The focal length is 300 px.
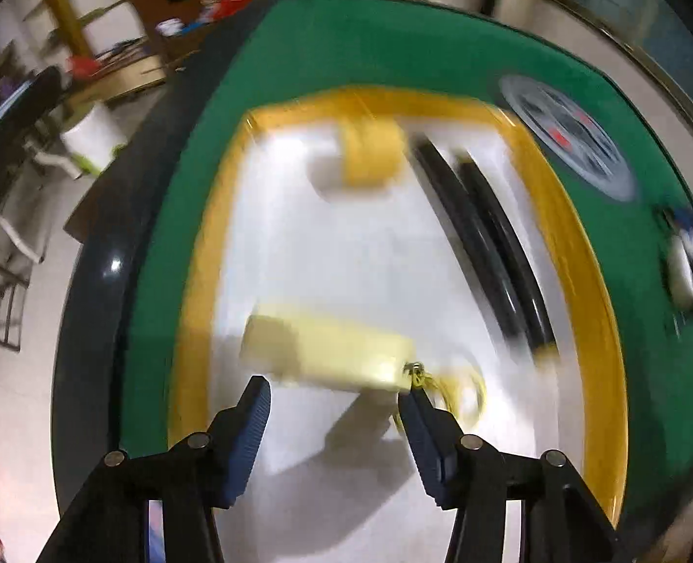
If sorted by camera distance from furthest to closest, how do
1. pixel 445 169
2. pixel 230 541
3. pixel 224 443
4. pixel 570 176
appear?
pixel 570 176, pixel 445 169, pixel 230 541, pixel 224 443

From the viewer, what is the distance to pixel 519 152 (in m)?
0.164

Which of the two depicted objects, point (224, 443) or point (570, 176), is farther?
point (570, 176)

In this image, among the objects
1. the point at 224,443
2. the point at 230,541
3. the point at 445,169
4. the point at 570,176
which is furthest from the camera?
the point at 570,176

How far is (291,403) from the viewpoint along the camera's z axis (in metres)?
0.124

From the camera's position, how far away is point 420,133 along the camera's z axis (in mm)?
181

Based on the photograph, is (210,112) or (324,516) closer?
(324,516)

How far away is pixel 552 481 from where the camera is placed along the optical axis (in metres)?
0.049

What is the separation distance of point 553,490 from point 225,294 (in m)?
0.153

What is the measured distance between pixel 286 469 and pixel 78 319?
15.9 cm

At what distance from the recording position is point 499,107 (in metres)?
0.235

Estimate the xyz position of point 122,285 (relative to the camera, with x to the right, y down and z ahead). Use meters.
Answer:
(-0.135, 0.000, 0.144)

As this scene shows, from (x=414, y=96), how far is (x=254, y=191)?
0.372 ft

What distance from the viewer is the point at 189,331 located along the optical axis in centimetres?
11.4

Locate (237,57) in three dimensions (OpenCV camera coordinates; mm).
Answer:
(-122, -266, 260)

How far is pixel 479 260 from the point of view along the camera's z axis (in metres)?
0.147

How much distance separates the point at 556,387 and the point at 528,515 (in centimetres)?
10.6

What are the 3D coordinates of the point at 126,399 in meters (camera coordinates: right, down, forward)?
(-0.120, 0.063, 0.122)

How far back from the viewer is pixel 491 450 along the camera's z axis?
0.066 meters

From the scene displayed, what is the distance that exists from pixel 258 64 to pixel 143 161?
0.164 m

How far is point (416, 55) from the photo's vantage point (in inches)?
10.58

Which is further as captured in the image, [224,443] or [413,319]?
[413,319]

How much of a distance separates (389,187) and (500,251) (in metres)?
0.074
